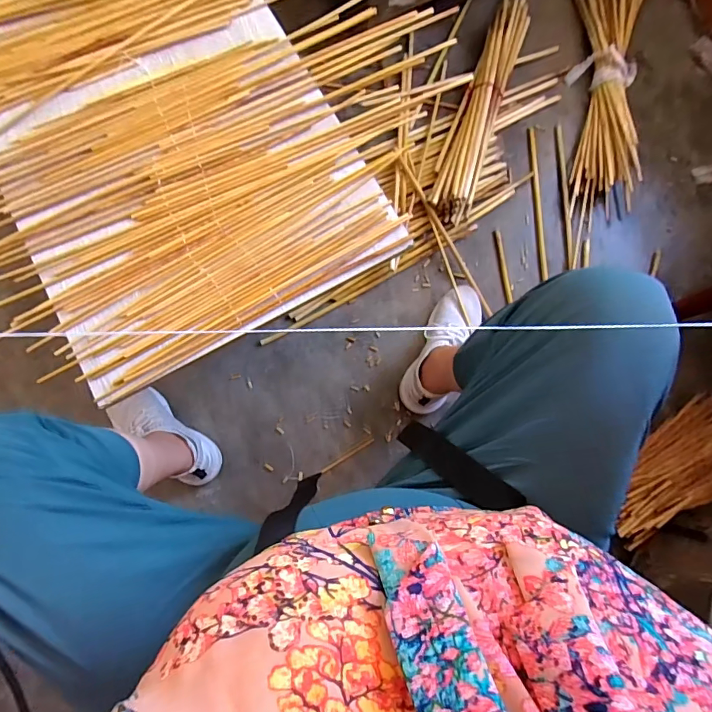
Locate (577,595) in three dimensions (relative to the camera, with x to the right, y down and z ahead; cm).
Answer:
(9.9, 10.8, 20.2)

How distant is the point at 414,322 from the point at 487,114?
1.536 ft

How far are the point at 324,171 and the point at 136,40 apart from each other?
0.341 meters

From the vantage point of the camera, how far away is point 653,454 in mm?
866

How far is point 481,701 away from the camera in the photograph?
16.7cm

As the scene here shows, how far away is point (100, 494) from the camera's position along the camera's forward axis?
0.398 meters

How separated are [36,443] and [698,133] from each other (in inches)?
53.32

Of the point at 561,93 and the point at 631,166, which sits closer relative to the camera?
the point at 631,166

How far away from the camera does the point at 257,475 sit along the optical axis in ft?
2.700

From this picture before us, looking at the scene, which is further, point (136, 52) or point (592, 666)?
point (136, 52)

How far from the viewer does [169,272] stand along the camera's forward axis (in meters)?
0.561

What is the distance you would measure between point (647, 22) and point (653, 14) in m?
0.029

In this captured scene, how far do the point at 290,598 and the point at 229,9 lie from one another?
77.5 centimetres

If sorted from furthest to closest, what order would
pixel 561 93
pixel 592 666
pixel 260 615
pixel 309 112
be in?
1. pixel 561 93
2. pixel 309 112
3. pixel 260 615
4. pixel 592 666

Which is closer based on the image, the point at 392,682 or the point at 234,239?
the point at 392,682

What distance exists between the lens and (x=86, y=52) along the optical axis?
1.999 ft

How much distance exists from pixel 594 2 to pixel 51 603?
149.0cm

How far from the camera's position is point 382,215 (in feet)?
1.931

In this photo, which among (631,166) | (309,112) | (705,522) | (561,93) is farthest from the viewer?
(561,93)

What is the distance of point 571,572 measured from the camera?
213mm

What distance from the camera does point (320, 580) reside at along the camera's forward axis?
0.226m

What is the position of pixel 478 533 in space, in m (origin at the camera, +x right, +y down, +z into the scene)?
(0.068, 0.099, 0.249)

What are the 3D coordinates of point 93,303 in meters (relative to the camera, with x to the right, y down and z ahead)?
(-0.340, -0.068, 0.548)
